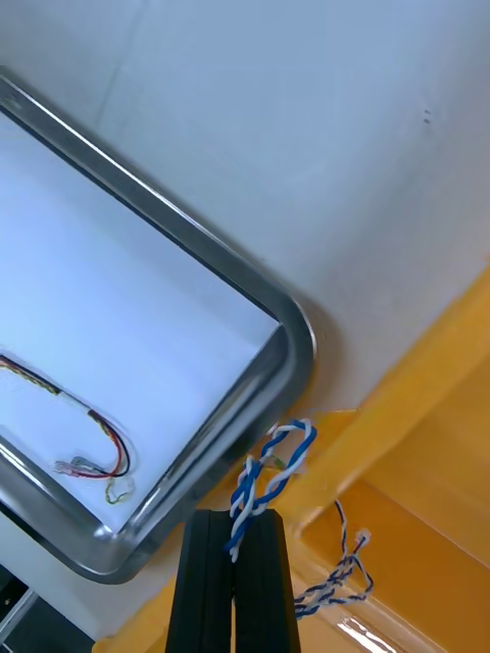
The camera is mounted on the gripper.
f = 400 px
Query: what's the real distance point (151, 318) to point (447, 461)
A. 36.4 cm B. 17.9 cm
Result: B
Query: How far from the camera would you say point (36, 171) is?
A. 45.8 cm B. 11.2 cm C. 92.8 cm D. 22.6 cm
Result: D
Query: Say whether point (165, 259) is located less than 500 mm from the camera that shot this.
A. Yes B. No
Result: A
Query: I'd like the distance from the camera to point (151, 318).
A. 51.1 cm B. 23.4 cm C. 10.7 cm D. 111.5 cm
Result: B
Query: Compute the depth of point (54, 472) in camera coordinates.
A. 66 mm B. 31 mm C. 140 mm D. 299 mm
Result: D
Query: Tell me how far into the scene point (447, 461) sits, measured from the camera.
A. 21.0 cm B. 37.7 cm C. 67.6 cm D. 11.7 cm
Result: A
